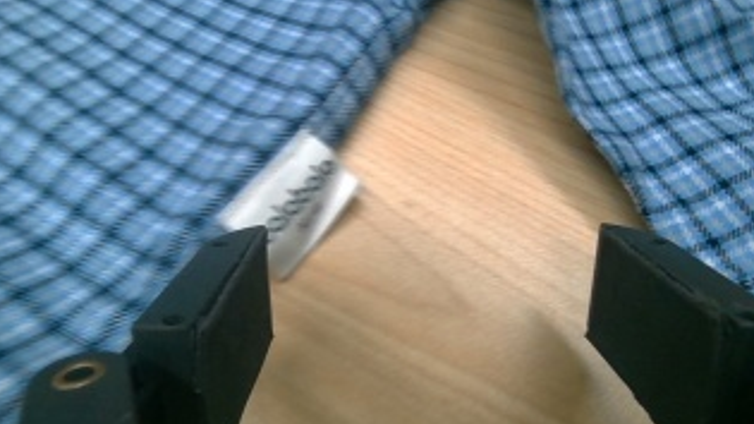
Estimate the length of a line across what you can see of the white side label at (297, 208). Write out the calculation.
Actual span ≈ 2.4 cm
Opposite edges: (259, 173), (326, 234)
Span in the image = √((326 − 259)² + (234 − 173)²) = 91 px
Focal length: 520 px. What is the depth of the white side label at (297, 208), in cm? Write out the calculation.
Distance from the camera = focal length × actual span ÷ span in the image = 520 × 2.4 ÷ 91 = 13.7 cm
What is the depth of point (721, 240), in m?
0.128
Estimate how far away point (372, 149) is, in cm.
14.7
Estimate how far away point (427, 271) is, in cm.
13.1
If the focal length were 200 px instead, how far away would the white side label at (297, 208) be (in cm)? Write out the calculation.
Distance from the camera = focal length × actual span ÷ span in the image = 200 × 2.4 ÷ 91 = 5.3 cm
